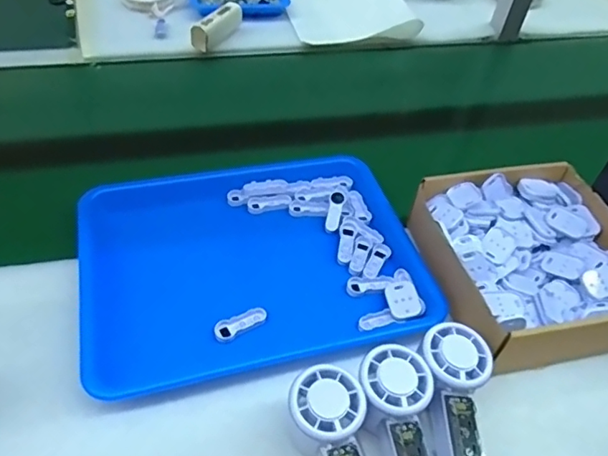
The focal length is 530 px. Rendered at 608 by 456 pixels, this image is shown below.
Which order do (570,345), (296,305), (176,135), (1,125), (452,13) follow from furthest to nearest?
(452,13), (1,125), (176,135), (296,305), (570,345)

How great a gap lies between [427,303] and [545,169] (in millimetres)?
227

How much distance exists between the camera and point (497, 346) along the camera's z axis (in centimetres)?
46.1

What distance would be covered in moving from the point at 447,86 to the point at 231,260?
2.126ft

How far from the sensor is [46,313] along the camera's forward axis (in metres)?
0.490

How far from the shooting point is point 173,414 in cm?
45.2

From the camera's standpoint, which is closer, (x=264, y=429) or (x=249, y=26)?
(x=264, y=429)

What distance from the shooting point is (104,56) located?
2.628 ft

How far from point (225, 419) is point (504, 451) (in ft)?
0.764

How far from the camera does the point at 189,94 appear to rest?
0.902 meters

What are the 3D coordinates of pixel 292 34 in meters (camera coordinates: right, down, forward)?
(-0.019, -0.332, 0.889)

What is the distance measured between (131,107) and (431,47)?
1.784ft

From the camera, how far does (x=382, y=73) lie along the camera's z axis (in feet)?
3.160

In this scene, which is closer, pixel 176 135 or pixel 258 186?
pixel 258 186

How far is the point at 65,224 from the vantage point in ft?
2.179

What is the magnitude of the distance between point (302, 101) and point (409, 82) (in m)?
0.213

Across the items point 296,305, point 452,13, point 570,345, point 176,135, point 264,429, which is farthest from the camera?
point 452,13

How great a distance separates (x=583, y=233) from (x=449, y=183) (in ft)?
0.485

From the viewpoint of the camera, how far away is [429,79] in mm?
1012

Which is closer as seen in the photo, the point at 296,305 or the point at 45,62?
the point at 296,305

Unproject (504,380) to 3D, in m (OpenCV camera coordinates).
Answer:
(0.180, 0.136, 0.490)

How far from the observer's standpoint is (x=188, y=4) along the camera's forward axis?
904 mm

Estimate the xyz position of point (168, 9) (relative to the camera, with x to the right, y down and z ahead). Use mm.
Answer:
(-235, -378, 891)
